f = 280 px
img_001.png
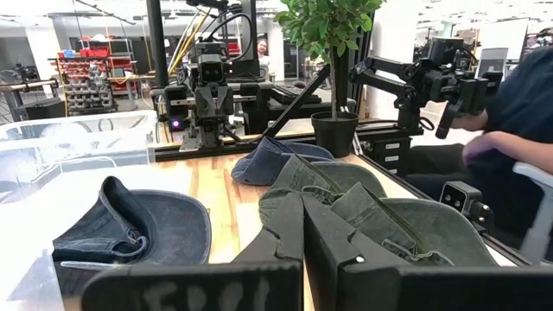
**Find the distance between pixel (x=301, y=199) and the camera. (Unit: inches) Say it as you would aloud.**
four inches

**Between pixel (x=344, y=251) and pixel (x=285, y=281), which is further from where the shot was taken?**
pixel (x=344, y=251)

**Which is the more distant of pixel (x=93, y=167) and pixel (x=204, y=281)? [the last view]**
pixel (x=93, y=167)

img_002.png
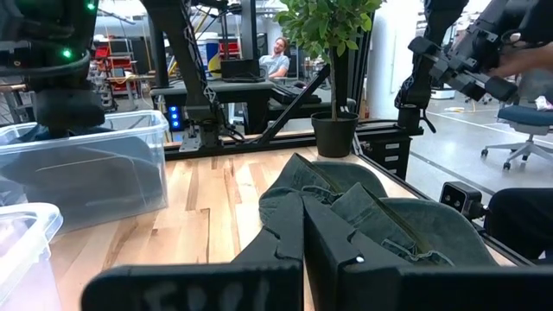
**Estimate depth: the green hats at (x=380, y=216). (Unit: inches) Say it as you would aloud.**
fourteen inches

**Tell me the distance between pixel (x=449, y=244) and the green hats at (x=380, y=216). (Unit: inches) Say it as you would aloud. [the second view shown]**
four inches

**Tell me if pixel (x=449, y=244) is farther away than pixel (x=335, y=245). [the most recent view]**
yes

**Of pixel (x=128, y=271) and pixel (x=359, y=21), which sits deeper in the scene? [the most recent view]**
pixel (x=359, y=21)

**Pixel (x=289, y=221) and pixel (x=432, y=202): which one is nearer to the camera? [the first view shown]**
pixel (x=289, y=221)

